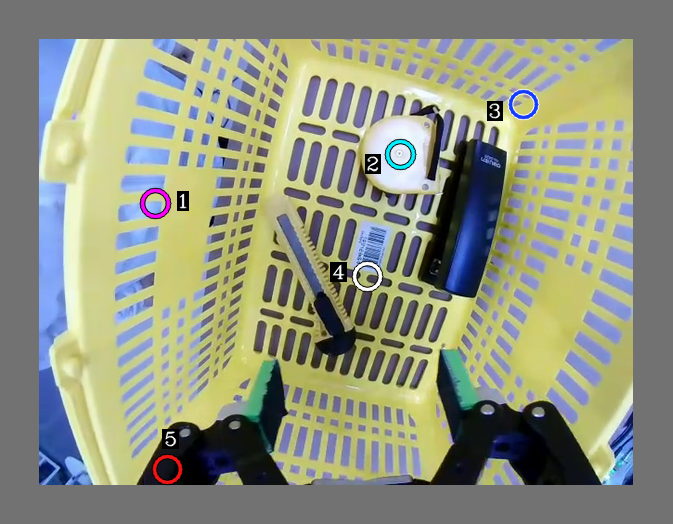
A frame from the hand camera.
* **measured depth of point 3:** 206 millimetres.
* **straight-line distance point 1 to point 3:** 256 millimetres.
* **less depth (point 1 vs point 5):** Point 5.
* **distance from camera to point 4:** 283 millimetres.
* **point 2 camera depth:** 231 millimetres.
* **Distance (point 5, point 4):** 224 millimetres.
